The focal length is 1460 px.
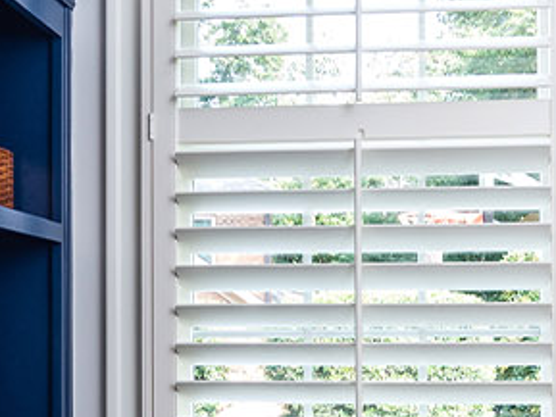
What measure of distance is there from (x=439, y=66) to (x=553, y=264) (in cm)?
39

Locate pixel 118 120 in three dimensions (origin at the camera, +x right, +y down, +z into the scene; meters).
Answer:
(-0.28, -0.16, 2.58)

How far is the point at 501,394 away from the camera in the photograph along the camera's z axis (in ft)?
7.88

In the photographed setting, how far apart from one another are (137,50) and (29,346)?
562 mm

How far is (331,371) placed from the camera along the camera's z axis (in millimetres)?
2463

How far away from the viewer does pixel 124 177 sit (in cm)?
258

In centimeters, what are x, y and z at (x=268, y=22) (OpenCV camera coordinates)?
(-1, -32, 253)

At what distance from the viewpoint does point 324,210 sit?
248cm

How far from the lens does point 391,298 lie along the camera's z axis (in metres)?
2.45

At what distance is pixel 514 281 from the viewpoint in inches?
94.9

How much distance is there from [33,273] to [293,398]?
47 centimetres

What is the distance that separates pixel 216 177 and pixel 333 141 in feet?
0.72

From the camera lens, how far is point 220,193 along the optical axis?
8.26ft

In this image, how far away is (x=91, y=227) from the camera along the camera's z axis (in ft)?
8.55

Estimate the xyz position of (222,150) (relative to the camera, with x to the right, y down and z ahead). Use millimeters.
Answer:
(-93, -101, 2530)

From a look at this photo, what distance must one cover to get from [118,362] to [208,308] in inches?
7.6

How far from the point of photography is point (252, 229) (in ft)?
8.17
